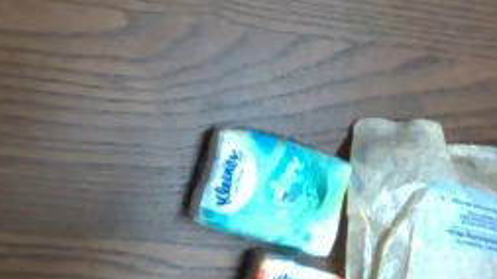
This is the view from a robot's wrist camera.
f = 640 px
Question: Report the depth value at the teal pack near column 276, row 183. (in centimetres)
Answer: 32.8 centimetres, roughly.

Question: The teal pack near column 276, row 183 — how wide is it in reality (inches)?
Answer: I'd say 2.0 inches.

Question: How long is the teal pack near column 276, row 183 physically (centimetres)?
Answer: Maybe 7.4 centimetres.

